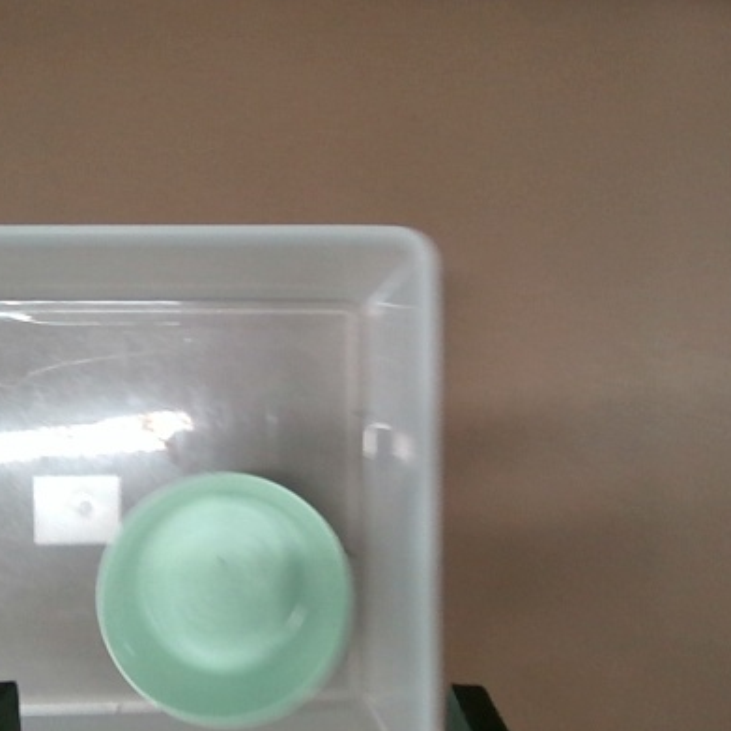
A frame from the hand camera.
Query: Checking: how far is the bowl at x=221, y=599 from the white sticker at x=73, y=507 in millimetres? Number only.
Result: 93
Query: From this photo, how wide is the white sticker at x=73, y=507 in millimetres? Number only.
Result: 45
Query: How much is the width of the bowl at x=221, y=599 in millimetres? Number only.
Result: 129
